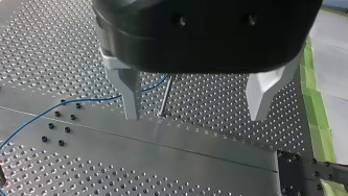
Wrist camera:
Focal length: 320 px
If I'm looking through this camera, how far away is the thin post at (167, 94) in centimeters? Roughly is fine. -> 62
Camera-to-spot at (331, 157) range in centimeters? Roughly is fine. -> 68
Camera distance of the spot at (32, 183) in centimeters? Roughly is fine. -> 52
